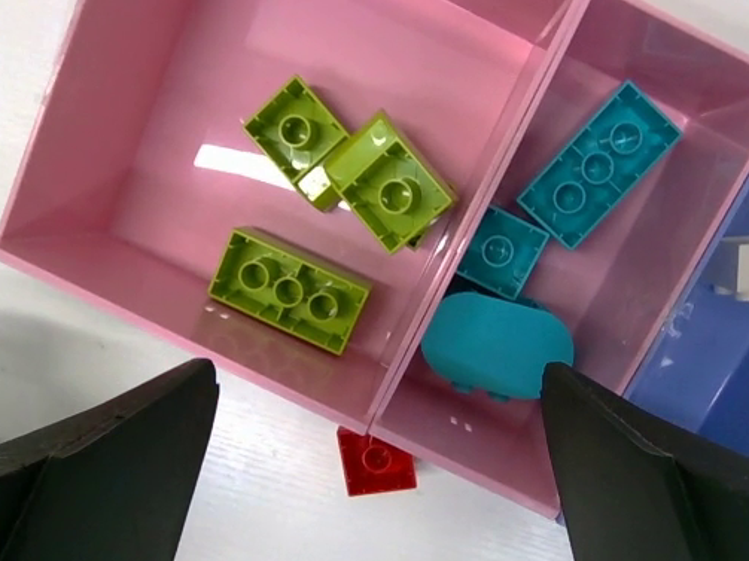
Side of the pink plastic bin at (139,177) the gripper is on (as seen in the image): right
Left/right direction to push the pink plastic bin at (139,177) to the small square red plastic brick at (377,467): right.
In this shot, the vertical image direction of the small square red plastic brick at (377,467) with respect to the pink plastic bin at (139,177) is down.
